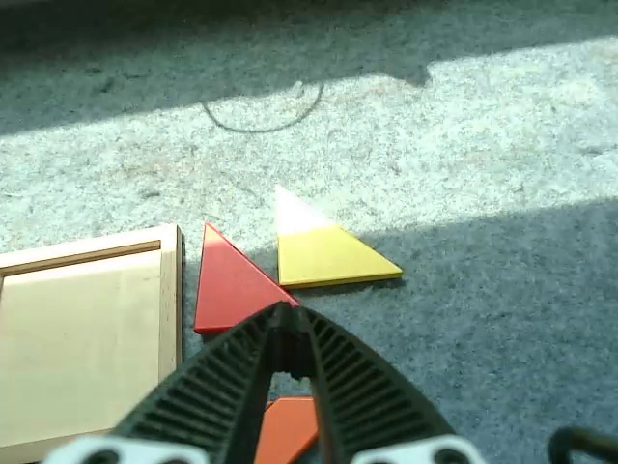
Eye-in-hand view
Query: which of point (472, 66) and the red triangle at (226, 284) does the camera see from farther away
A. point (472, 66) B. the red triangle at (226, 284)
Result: A. point (472, 66)
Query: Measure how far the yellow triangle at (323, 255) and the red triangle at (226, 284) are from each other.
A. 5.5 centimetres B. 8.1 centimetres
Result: A. 5.5 centimetres
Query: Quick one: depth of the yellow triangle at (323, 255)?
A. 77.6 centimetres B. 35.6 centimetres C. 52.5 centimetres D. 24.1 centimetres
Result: D. 24.1 centimetres
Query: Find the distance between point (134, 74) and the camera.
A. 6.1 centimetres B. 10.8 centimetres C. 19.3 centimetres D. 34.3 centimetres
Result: D. 34.3 centimetres
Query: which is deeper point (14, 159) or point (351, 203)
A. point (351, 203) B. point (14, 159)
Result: B. point (14, 159)
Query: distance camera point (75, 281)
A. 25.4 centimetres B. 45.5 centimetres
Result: A. 25.4 centimetres
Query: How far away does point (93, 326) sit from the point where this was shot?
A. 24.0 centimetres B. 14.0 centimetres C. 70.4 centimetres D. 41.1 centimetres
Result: A. 24.0 centimetres
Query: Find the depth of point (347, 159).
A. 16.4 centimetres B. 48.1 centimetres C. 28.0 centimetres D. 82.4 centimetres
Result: C. 28.0 centimetres
